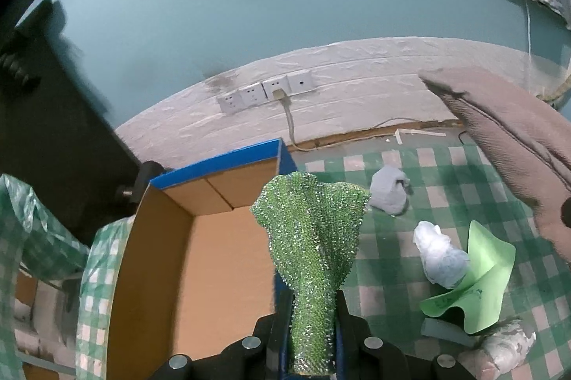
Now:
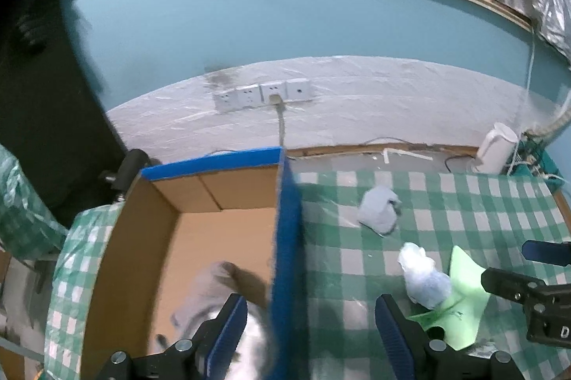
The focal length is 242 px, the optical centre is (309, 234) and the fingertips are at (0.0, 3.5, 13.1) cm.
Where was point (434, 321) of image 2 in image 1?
[453, 301]
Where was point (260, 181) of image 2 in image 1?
[264, 176]
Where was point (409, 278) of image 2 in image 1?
[425, 258]
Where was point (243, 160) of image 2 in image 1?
[244, 157]
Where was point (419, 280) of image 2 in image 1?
[435, 259]
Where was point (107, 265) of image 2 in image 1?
[124, 275]
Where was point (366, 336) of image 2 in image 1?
[384, 321]
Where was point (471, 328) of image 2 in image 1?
[493, 306]
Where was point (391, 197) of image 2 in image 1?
[398, 176]
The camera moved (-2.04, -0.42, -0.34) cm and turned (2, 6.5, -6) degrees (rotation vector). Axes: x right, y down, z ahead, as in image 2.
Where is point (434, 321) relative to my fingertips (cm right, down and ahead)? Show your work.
In image 1: (453, 301)
Lens distortion: too large to triangulate
Depth by eye ≈ 23.0 cm
Right of the camera ≈ 13.8 cm
Down from the camera ≈ 9.6 cm
From the fingertips = (right, down, depth) − fingertips = (13.8, 9.6, 23.0) − (0.0, 3.5, 13.1) = (13.8, 6.1, 9.9) cm
Between the fingers? no
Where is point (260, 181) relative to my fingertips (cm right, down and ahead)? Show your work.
In image 1: (264, 176)
Lens distortion: too large to triangulate
Depth by eye ≈ 30.0 cm
Right of the camera ≈ -6.3 cm
Down from the camera ≈ -6.8 cm
From the fingertips = (right, down, depth) − fingertips = (-6.3, -6.8, 30.0) − (0.0, 3.5, 13.1) = (-6.3, -10.3, 16.9) cm
Between the fingers? no
